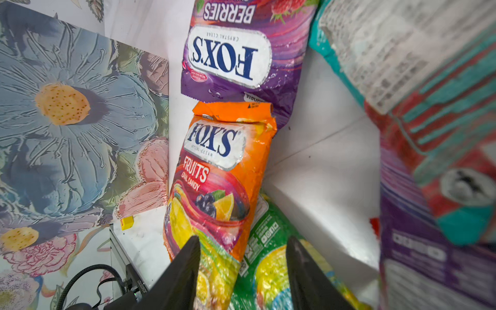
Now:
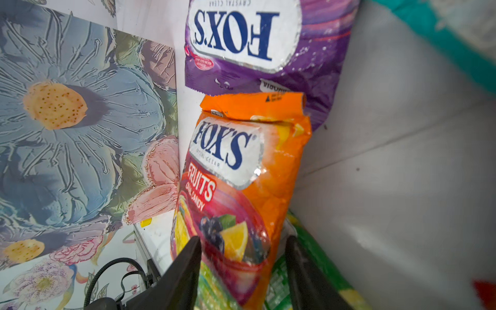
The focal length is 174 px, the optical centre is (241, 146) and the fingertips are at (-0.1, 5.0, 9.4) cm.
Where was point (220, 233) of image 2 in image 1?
[213, 203]
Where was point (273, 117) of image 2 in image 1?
[253, 119]
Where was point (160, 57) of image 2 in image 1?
[156, 67]
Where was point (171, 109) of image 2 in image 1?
[163, 113]
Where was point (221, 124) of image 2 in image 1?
[213, 125]
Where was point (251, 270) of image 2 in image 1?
[236, 225]
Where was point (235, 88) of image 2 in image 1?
[225, 97]
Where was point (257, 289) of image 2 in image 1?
[240, 238]
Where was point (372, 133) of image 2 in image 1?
[317, 131]
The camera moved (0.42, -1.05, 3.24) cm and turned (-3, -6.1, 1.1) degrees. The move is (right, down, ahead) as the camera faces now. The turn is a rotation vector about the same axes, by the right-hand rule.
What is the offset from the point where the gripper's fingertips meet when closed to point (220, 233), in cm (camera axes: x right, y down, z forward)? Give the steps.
Match in image 1: (213, 203)
Lens distortion: small
Without the rotation = (213, 203) rotated by (3, 6.1, -1.1) degrees = (233, 193)
Disparity in y = 193 - 233 = -40 px
Pixels from centre = 193 - 146 = 47 px
Depth = (focal length · move down - pixels from centre · move ahead) / disparity = (174 · (-1.05) - 47 · 3.24) / (-40) = (-182.7 - 152.28) / (-40) = -334.98 / (-40) = 8.4 cm
Right of the camera ≈ -1.0 cm
Down from the camera ≈ 3.9 cm
Offset = (right, down, depth) - fingertips = (-1.0, 3.9, 8.4) - (-0.1, 5.0, 9.4) = (-0.9, -1.1, -1.0) cm
Between the fingers? maybe
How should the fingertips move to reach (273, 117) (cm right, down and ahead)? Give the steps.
Match in image 1: (253, 119)
Lens distortion: small
Without the rotation = (253, 119) rotated by (3, 6.1, -1.1) degrees = (271, 109)
Disparity in y = 109 - 117 = -8 px, too small to triangulate
Depth ≈ 8.0 cm
Right of the camera = (x - centre x) · depth / focal length = (273 - 241) · 8.0 / 174 = 1.5 cm
Down from the camera = (y - centre y) · depth / focal length = (117 - 146) · 8.0 / 174 = -1.3 cm
Offset = (right, down, depth) - fingertips = (1.5, -1.3, 8.0) - (-0.1, 5.0, 9.4) = (1.6, -6.3, -1.4) cm
Between the fingers? no
